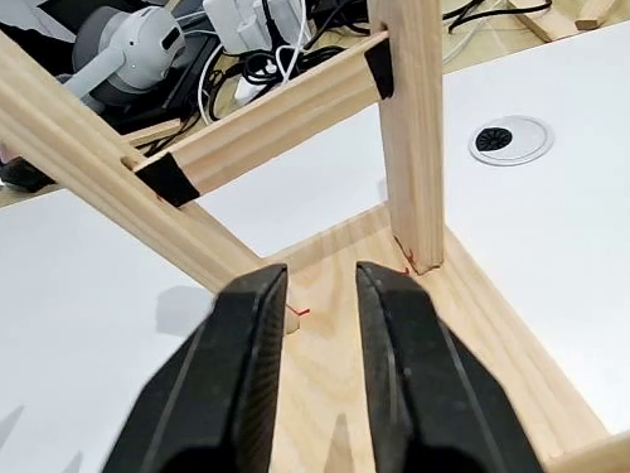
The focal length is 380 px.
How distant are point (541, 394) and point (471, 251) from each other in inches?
3.63

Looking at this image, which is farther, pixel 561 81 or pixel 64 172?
pixel 561 81

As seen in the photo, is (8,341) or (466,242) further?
(8,341)

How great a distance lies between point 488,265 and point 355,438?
0.127 m

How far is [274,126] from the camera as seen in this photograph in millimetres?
165

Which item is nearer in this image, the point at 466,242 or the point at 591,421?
the point at 591,421

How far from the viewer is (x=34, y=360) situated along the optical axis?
31.9 cm

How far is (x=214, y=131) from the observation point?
0.160 meters

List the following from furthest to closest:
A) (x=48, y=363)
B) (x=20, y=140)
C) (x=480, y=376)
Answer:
(x=48, y=363) > (x=20, y=140) > (x=480, y=376)

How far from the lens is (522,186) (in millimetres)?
260

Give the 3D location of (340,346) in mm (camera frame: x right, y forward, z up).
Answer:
(14, 208, -61)

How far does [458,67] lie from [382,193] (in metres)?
0.194

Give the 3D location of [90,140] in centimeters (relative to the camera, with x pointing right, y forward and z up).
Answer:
(-8.6, 15.0, 3.7)

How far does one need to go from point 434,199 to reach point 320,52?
349 mm

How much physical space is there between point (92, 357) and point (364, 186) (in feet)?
0.834

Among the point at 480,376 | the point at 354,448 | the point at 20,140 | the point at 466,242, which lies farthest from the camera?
the point at 466,242

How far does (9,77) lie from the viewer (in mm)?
131

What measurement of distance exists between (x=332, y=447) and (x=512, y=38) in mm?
425

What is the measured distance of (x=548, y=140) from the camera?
27.7 centimetres

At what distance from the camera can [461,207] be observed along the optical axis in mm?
266

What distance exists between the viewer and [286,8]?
1.598 feet

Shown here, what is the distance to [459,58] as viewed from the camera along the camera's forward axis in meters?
0.410

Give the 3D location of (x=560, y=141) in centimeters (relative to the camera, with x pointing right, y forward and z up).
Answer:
(17.6, 27.4, 6.8)
